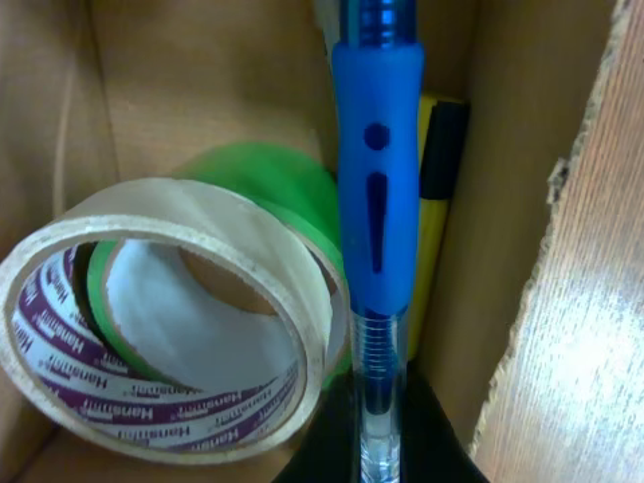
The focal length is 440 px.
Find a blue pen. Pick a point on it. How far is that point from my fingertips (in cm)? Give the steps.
Where the fingertips would meet: pixel (382, 396), depth ~ 9.5 cm
Blue pen: pixel (379, 59), depth ~ 6.0 cm
Forward = object depth - fingertip depth = 6.0 - 9.5 = -3.5 cm
Right of the fingertips ~ 0.0 cm
Down from the fingertips ~ -5.9 cm
Distance = sqrt(forward**2 + right**2 + down**2) = sqrt((-3.5)**2 + 0.0**2 + (-5.9)**2) = 6.9 cm
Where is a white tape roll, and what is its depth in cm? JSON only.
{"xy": [164, 423], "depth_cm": 14.6}
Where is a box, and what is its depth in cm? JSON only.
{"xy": [110, 85], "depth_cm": 15.7}
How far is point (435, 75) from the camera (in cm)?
15.5
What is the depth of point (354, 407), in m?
0.083
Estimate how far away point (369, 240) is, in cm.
7.3
